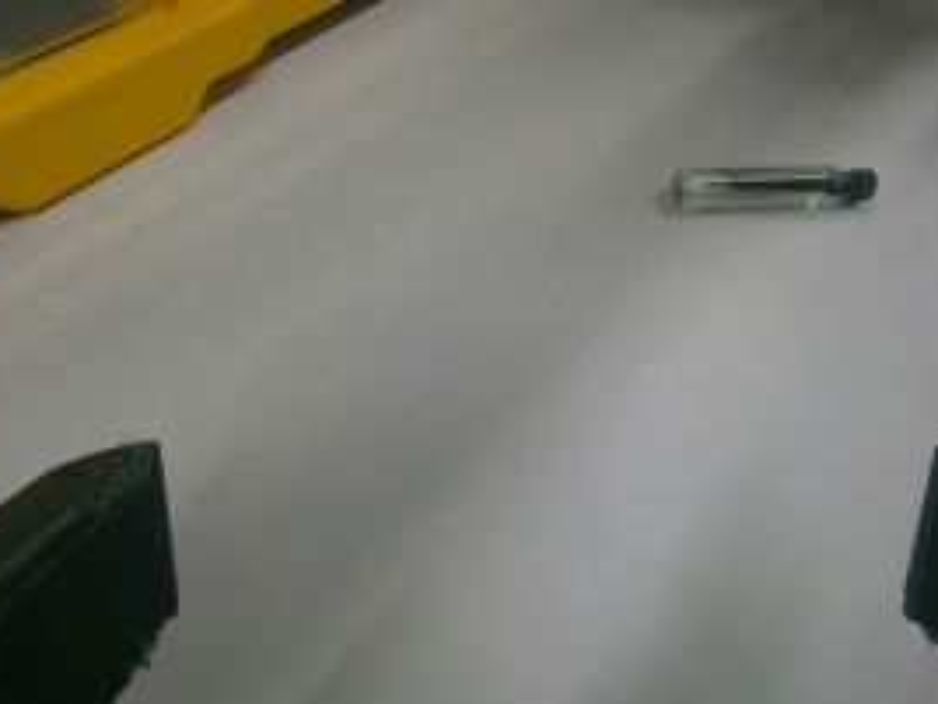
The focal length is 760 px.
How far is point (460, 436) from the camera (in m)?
0.155
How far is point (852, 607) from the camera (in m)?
0.138
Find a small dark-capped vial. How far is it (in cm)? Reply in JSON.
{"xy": [757, 187], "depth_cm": 19.1}
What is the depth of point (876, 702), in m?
0.129
